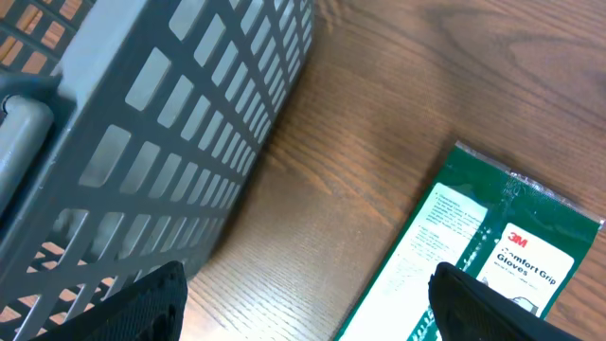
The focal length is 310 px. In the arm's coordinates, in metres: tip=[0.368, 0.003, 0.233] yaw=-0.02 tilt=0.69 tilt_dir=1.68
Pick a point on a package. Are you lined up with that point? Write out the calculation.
Package: pixel (490, 224)
Spot straight below the gripper: (326, 254)
Gap right in the image ≈ 0.151 m
Gap up in the image ≈ 0.030 m
Image right, in the arm's axes = (cos(yaw), sin(yaw)) = (cos(-0.02), sin(-0.02)) = (1.000, -0.020)
Image up, in the arm's axes = (-sin(yaw), cos(yaw)) = (0.020, 1.000)
Move = gap right * image right + gap up * image up = 0.151 * (1.000, -0.020) + 0.030 * (0.020, 1.000) = (0.152, 0.027) m
Goal = tip + move = (0.368, 0.003) + (0.152, 0.027) = (0.520, 0.030) m
Length of the move = sqrt(0.152^2 + 0.027^2) = 0.154 m
Lined up (within 0.02 m)? 0.154 >= 0.02, so no
